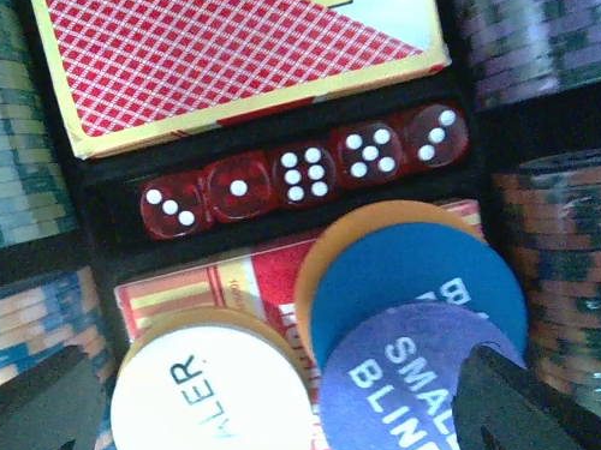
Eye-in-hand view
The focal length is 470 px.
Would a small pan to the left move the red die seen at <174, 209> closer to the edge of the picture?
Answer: no
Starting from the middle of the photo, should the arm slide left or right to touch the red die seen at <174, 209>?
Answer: left
